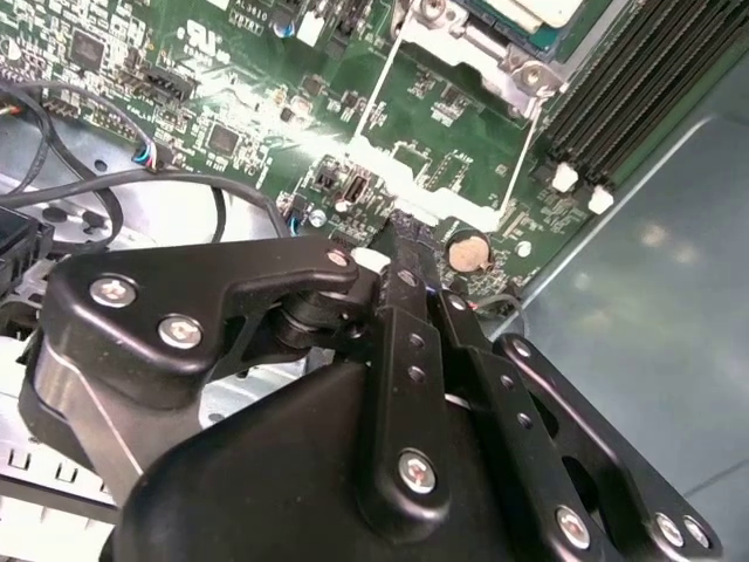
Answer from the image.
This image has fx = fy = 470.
Prompt: Report the vector from the camera to the chip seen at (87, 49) as three numbers in mm, with axes x right, y up, z backward.
Response: [-110, 89, -177]

